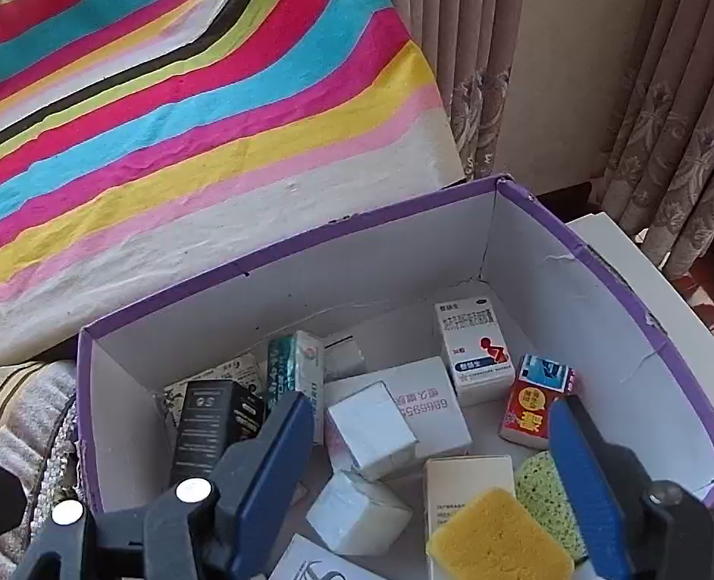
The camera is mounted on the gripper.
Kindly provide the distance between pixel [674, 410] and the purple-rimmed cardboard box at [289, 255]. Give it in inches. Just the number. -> 9.6
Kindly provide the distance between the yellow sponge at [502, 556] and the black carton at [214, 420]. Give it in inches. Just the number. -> 6.8
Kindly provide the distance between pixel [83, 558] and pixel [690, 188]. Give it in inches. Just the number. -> 37.4
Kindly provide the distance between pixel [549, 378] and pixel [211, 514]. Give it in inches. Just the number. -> 10.6
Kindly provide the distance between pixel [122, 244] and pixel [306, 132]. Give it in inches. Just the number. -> 6.4
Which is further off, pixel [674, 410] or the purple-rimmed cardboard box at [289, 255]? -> purple-rimmed cardboard box at [289, 255]
